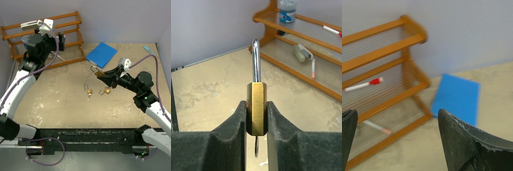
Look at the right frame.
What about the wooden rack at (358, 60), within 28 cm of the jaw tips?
Yep.

